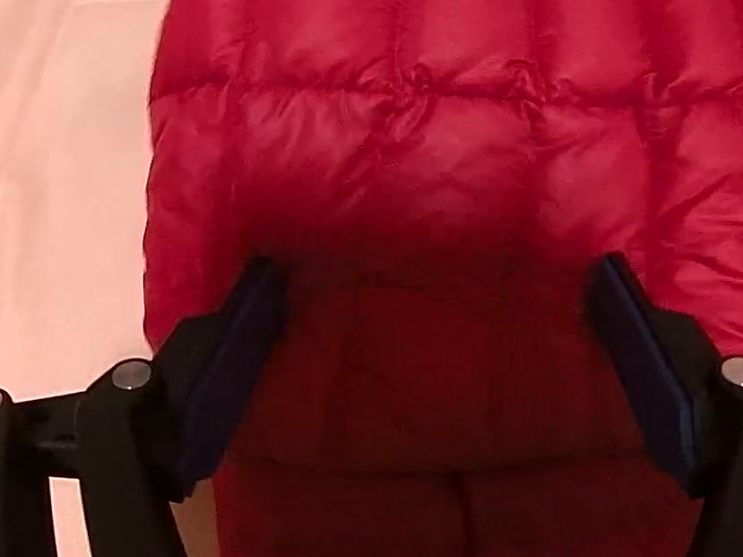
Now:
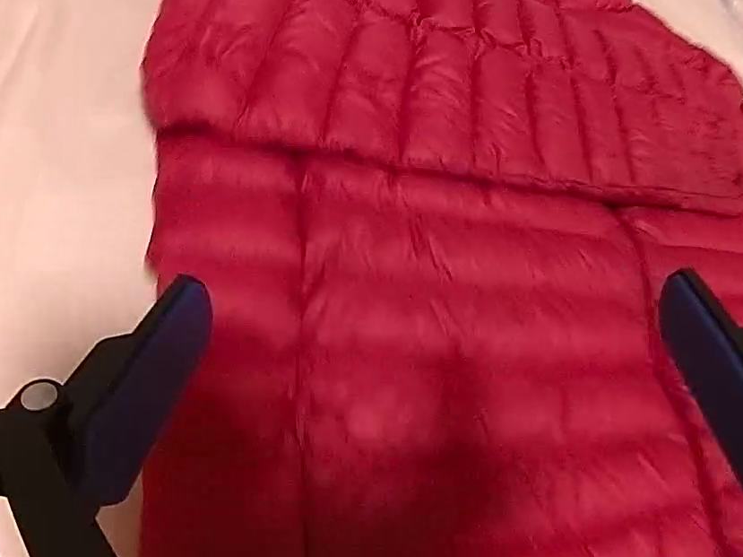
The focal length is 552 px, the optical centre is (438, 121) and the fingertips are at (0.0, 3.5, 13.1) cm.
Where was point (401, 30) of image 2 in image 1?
[633, 130]
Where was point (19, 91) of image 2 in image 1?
[1, 352]
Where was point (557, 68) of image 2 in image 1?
out of view
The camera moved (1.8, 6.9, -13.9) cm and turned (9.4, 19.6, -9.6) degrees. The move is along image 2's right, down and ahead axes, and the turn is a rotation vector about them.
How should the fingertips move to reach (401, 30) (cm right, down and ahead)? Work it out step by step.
In image 1: (633, 130)
Lens distortion: small
With the camera's turn undone = (633, 130) rotated by (-9.4, -19.6, 9.6) degrees = (427, 235)
Parallax in y = 235 - 30 = 205 px
Pixels from centre = 235 - 121 = 114 px
Depth = (focal length · move down - pixels from centre · move ahead) / parallax = (552 · 6.9 - 114 · (-13.9)) / 205 = (3808.8 - (-1584.6)) / 205 = 5393.4 / 205 = 26.3 cm
Right of the camera = (x - centre x) · depth / focal length = (401 - 438) · 26.3 / 552 = -1.8 cm
Down from the camera = (y - centre y) · depth / focal length = (30 - 121) · 26.3 / 552 = -4.3 cm
From the fingertips = (right, down, depth) - fingertips = (-1.8, -4.3, 26.3) - (0.0, 3.5, 13.1) = (-1.8, -7.8, 13.2) cm
Between the fingers? no
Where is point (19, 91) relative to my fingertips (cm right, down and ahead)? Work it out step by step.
In image 1: (1, 352)
Lens distortion: too large to triangulate
Depth by eye ≈ 19.3 cm
Right of the camera ≈ -18.6 cm
Down from the camera ≈ -1.3 cm
From the fingertips = (right, down, depth) - fingertips = (-18.6, -1.3, 19.3) - (0.0, 3.5, 13.1) = (-18.6, -4.8, 6.2) cm
Between the fingers? no
